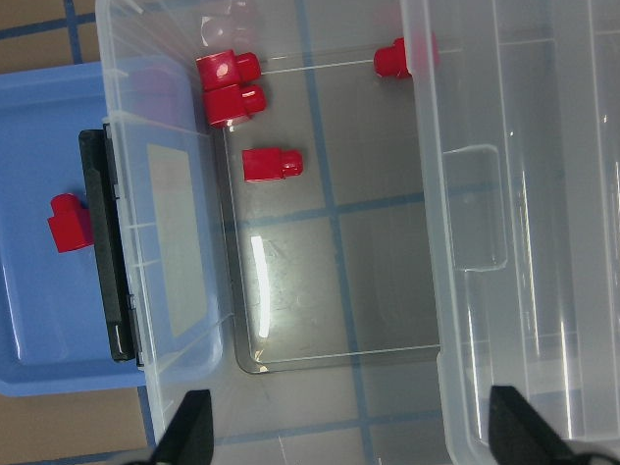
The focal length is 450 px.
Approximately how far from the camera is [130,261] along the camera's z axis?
1.041 ft

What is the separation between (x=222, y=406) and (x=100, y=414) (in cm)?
14.6

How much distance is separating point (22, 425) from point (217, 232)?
1.049 ft

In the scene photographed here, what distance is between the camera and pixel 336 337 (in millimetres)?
486

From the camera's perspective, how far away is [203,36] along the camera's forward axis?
406 mm

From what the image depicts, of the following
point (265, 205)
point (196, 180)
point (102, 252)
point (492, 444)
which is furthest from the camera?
point (265, 205)

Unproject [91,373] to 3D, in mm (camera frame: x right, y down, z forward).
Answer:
(-233, 150, 486)

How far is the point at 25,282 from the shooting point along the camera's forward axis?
49.4 centimetres

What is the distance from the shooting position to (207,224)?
441 mm

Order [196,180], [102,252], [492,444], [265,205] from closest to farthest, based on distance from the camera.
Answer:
[492,444] < [102,252] < [196,180] < [265,205]

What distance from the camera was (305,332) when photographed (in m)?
0.486

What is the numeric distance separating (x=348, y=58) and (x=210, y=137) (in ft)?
0.528

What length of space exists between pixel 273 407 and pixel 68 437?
0.771ft

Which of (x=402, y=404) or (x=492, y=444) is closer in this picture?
(x=492, y=444)

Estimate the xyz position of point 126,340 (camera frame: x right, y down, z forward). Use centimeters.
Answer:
(-13.9, 8.2, 34.4)

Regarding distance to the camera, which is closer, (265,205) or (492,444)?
(492,444)

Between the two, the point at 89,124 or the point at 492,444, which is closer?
the point at 492,444

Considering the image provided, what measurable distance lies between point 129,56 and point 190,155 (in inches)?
4.26

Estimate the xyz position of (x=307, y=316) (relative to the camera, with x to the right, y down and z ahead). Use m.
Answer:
(-0.003, 0.090, 0.485)

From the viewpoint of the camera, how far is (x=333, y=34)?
0.439 metres

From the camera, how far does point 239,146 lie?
0.470 metres

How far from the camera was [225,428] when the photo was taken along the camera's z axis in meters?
0.500

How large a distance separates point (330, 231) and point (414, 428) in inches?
9.20
